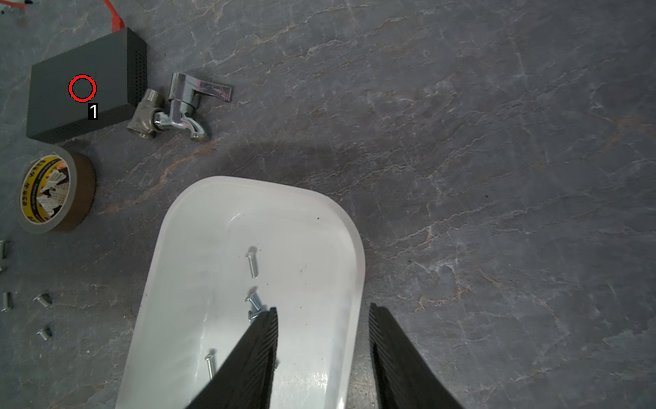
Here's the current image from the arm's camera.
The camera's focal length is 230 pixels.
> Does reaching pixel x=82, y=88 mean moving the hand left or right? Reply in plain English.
Hmm, left.
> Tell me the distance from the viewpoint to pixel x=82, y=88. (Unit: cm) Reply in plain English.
It's roughly 29.0 cm from the lens.
